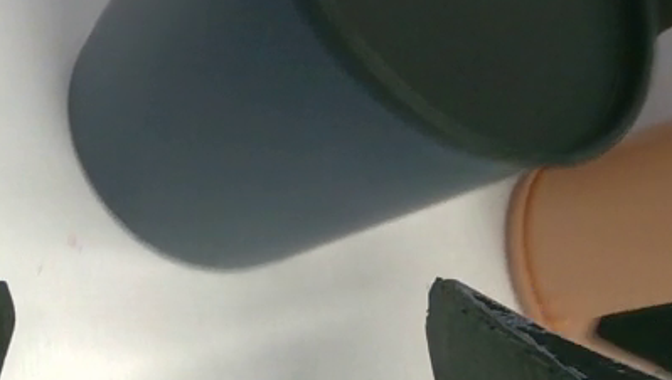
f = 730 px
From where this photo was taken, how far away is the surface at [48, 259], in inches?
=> 16.6 in
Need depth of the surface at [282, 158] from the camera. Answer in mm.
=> 339 mm
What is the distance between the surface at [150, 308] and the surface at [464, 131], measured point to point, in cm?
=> 24.8 cm
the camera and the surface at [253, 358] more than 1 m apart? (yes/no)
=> no
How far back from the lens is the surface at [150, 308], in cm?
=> 45.2 cm
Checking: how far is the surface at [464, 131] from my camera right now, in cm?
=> 29.5 cm
